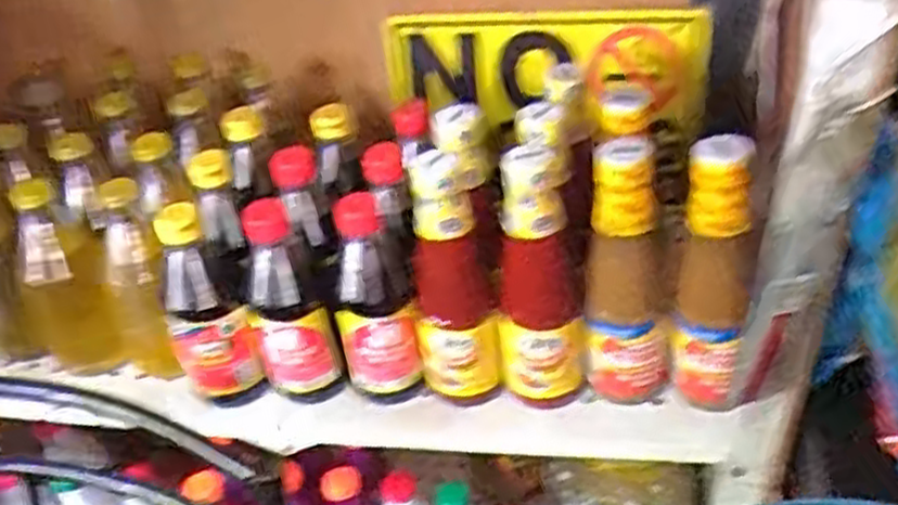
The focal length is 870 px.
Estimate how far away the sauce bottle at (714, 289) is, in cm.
59.5
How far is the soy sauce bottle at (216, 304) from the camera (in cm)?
63.5
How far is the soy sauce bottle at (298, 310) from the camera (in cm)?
64.3
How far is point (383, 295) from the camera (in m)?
0.61
